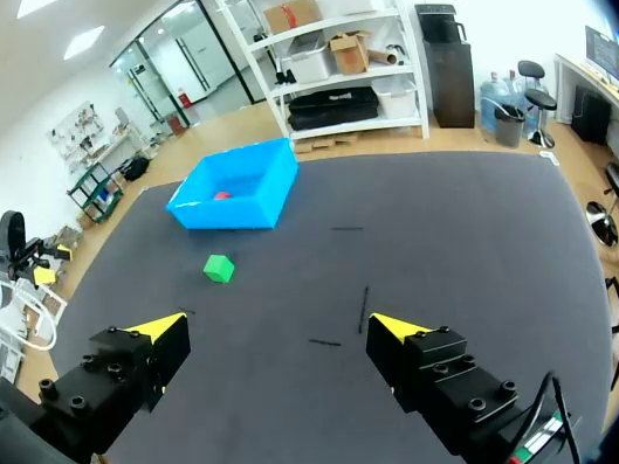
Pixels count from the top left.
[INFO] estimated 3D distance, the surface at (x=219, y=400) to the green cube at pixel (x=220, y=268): 0.19 m
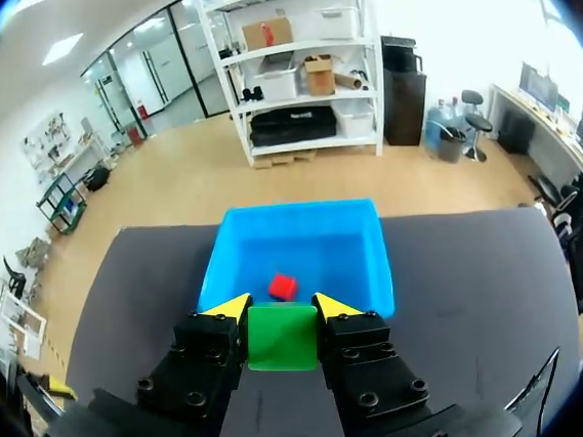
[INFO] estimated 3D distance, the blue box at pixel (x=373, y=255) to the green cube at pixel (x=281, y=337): 0.21 m
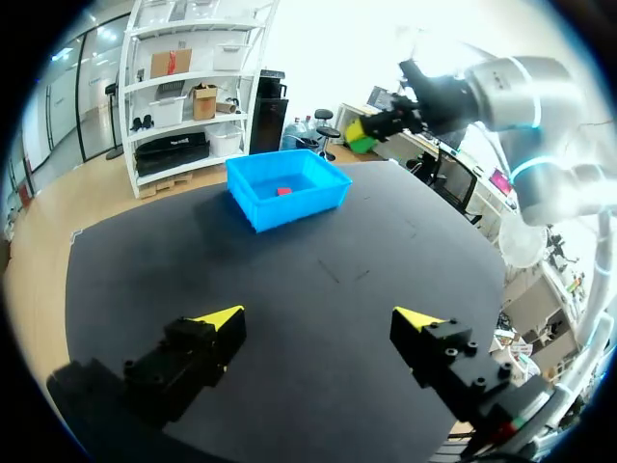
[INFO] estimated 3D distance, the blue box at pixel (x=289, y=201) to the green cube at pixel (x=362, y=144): 0.16 m
